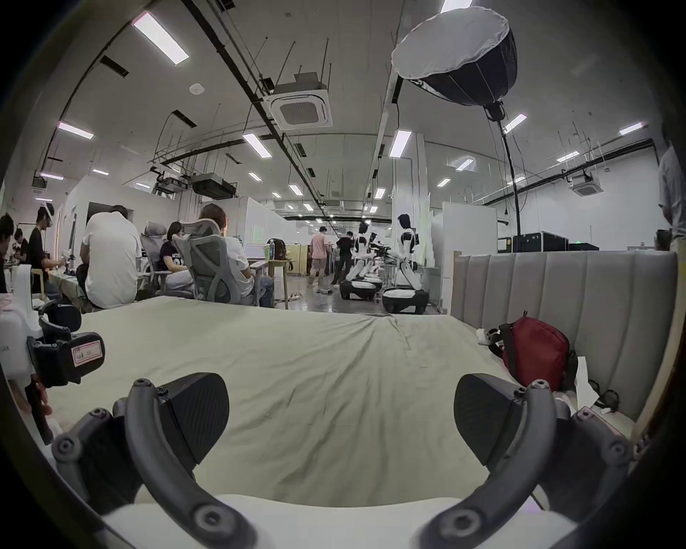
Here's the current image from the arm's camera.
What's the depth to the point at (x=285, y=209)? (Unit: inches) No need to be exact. about 303 inches
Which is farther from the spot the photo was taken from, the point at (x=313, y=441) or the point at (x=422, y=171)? the point at (x=422, y=171)
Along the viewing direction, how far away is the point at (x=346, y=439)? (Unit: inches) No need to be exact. about 11 inches
